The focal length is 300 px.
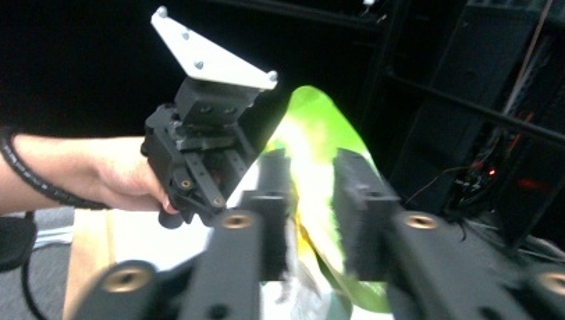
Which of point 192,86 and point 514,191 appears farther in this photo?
point 514,191

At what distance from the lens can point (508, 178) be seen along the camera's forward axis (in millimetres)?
1835

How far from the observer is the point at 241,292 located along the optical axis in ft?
0.172

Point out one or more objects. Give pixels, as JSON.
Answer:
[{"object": "film", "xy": [313, 167]}]

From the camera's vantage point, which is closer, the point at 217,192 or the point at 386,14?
the point at 217,192

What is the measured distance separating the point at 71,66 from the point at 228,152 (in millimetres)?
1056

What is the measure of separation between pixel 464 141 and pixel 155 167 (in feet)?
5.224

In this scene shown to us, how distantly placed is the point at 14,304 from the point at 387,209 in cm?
140.3

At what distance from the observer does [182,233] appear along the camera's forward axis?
0.492 m

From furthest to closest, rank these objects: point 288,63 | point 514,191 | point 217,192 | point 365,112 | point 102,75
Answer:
1. point 514,191
2. point 365,112
3. point 288,63
4. point 102,75
5. point 217,192

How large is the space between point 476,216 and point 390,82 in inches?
45.25

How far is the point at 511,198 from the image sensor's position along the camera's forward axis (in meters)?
1.841

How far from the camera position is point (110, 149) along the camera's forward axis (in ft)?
0.793

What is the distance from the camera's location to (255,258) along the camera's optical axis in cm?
6.1

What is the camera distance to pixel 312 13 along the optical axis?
1.250 m

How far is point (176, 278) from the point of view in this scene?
0.065m

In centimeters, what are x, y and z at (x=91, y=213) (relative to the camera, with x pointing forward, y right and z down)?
(51.3, -33.0, 9.2)

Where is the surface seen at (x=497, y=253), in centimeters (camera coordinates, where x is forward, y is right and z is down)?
(164.6, 117.7, 51.4)
